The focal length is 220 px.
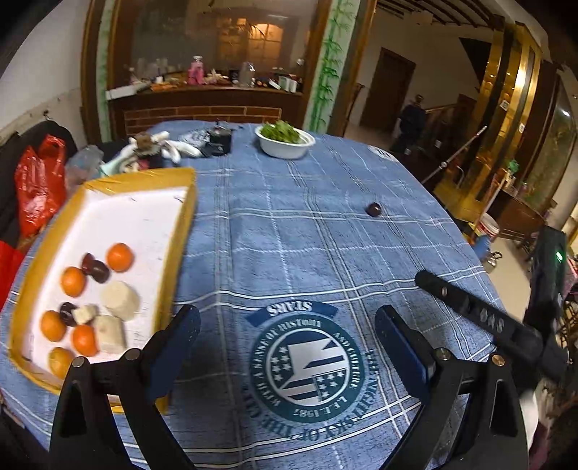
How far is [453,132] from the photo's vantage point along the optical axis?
2424mm

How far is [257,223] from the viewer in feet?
1.063

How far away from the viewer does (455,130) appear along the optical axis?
2.381m

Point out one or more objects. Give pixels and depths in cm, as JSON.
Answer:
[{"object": "yellow-rimmed tray", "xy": [180, 231], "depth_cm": 23.0}, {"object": "blue checked tablecloth", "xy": [289, 224], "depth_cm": 33.8}]

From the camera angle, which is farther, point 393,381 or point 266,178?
point 266,178

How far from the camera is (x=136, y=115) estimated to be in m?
0.916

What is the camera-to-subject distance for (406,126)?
2603 mm

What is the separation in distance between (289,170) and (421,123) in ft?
10.042

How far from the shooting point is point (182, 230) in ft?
0.771

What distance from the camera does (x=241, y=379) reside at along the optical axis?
0.170 meters

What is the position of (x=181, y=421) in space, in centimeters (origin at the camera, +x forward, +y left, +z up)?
(12.9, 9.2, -15.3)

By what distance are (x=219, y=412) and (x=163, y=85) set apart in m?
1.416

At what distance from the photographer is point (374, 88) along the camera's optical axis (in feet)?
11.688

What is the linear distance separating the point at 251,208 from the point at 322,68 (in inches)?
49.12

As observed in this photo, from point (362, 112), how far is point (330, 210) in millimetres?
4746

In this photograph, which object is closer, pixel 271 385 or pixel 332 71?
pixel 271 385

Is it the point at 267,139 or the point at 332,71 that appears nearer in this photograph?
the point at 267,139

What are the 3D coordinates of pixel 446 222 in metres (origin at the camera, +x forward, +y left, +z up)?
(0.447, -0.392, 0.052)
